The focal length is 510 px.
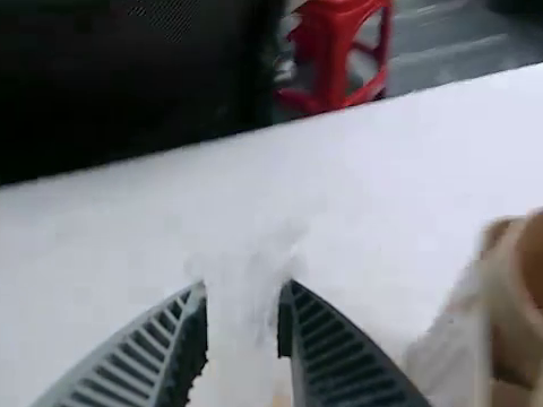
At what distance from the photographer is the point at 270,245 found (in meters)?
0.420

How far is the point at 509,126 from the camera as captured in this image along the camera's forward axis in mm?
507

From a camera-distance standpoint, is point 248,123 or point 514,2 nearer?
point 248,123

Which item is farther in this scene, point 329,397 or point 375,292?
point 375,292

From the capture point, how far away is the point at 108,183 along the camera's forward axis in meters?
0.430

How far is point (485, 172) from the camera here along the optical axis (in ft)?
1.571

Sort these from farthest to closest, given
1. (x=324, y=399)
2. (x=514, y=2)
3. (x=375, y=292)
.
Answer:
(x=514, y=2) → (x=375, y=292) → (x=324, y=399)

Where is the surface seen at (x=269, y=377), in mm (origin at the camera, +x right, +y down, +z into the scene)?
(-2, 122, 366)

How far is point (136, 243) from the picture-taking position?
1.335 feet

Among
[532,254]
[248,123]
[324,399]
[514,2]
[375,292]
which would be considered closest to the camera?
[324,399]

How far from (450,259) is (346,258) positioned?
0.085 metres

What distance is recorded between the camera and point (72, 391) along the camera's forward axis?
0.092 metres

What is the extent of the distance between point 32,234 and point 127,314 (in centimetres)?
10.5

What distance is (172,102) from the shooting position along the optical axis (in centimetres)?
52.7

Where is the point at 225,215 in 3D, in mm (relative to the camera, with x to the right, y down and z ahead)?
(-38, 10, 428)

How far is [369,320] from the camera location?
401 mm

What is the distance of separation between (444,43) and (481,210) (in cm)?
139.5

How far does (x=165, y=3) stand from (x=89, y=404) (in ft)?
1.251

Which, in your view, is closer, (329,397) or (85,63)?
(329,397)

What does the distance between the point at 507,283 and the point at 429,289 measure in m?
0.202

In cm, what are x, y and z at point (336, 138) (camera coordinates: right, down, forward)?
(6.0, -6.0, 47.9)

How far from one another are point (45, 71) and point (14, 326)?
0.707ft

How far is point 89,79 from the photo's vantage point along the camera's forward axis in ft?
1.484
